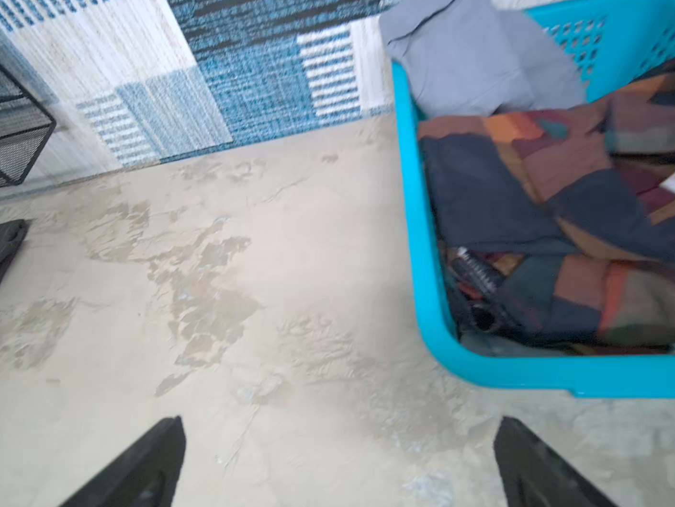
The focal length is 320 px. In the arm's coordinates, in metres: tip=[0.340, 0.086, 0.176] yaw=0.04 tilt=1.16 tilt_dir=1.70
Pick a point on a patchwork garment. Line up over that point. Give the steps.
Patchwork garment: at (585, 254)
Spot straight below the gripper: (387, 496)
Gap right in the picture ≈ 0.146 m
Gap up in the picture ≈ 0.110 m
Picture right, in the arm's axes = (cos(yaw), sin(yaw)) = (cos(0.04), sin(0.04)) = (0.999, 0.040)
Picture up, in the arm's axes = (-sin(yaw), cos(yaw)) = (-0.040, 0.999)
Move = gap right × picture right + gap up × picture up = 0.146 × (0.999, 0.040) + 0.110 × (-0.040, 0.999) = (0.141, 0.116) m
New position = tip + move = (0.340, 0.086) + (0.141, 0.116) = (0.481, 0.202) m
Length of the move = √(0.141² + 0.116²) = 0.183 m
Lined up before moving (within 0.02 m)? 0.183 ≥ 0.02, so no
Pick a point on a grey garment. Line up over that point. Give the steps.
Grey garment: at (480, 58)
Spot straight below the gripper: (387, 496)
Gap right in the picture ≈ 0.135 m
Gap up in the picture ≈ 0.320 m
Picture right, in the arm's axes = (cos(yaw), sin(yaw)) = (cos(0.04), sin(0.04)) = (0.999, 0.040)
Picture up, in the arm's axes = (-sin(yaw), cos(yaw)) = (-0.040, 0.999)
Move = gap right × picture right + gap up × picture up = 0.135 × (0.999, 0.040) + 0.320 × (-0.040, 0.999) = (0.122, 0.325) m
New position = tip + move = (0.340, 0.086) + (0.122, 0.325) = (0.462, 0.411) m
Length of the move = √(0.122² + 0.325²) = 0.347 m
Lined up before moving (within 0.02 m)? 0.347 ≥ 0.02, so no
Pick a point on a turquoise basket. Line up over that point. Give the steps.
Turquoise basket: at (624, 30)
Spot straight below the gripper: (387, 496)
Gap right in the picture ≈ 0.281 m
Gap up in the picture ≈ 0.343 m
Picture right, in the arm's axes = (cos(yaw), sin(yaw)) = (cos(0.04), sin(0.04)) = (0.999, 0.040)
Picture up, in the arm's axes = (-sin(yaw), cos(yaw)) = (-0.040, 0.999)
Move = gap right × picture right + gap up × picture up = 0.281 × (0.999, 0.040) + 0.343 × (-0.040, 0.999) = (0.267, 0.354) m
New position = tip + move = (0.340, 0.086) + (0.267, 0.354) = (0.607, 0.440) m
Length of the move = √(0.267² + 0.354²) = 0.443 m
Lined up before moving (within 0.02 m)? 0.443 ≥ 0.02, so no
